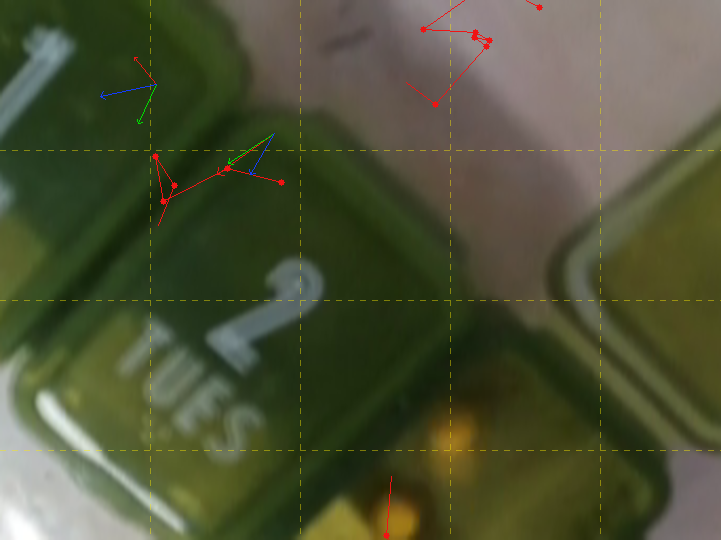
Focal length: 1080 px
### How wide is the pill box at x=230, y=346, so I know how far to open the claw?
1.1 in

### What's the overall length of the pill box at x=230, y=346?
1.6 in

